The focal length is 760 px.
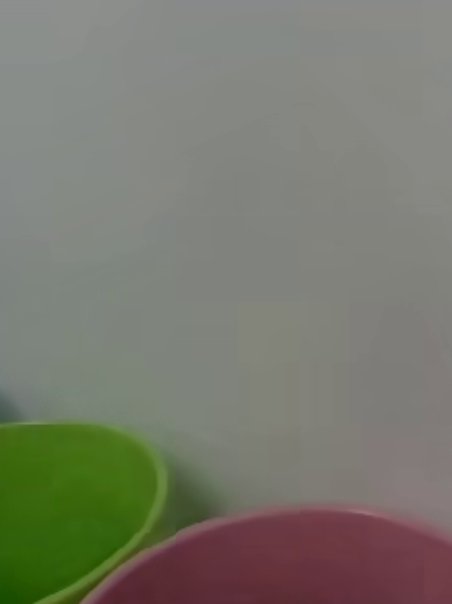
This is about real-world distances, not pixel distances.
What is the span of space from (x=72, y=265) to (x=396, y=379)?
0.656ft

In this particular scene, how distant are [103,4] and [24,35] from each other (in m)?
0.064

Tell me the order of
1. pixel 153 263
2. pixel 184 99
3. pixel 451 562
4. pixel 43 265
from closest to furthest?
pixel 451 562
pixel 184 99
pixel 153 263
pixel 43 265

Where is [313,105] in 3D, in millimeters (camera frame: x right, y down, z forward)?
(34, -77, 297)

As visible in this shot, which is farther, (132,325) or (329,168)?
(132,325)

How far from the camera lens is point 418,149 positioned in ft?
0.899

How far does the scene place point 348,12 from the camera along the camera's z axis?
10.86 inches

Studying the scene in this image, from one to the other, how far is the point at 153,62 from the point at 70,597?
0.227m

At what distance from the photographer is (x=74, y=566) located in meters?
0.431

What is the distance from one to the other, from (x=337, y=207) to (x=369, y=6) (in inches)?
3.00

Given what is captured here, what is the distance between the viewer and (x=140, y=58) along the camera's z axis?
34.7cm

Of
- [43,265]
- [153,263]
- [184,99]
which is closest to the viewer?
[184,99]

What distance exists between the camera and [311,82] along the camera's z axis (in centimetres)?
29.4

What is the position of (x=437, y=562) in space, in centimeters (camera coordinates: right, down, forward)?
(8.1, 10.0, 28.5)

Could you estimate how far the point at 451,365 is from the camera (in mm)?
290

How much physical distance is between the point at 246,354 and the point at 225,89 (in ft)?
0.394

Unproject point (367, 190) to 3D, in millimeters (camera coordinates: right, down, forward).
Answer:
(55, -43, 292)

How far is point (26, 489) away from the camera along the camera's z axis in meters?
0.424

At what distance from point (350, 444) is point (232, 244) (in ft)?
0.340

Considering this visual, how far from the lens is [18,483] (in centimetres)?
42.3

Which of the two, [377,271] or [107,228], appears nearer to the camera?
[377,271]

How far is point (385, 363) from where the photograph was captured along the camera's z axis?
309mm

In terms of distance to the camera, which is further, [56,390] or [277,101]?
[56,390]
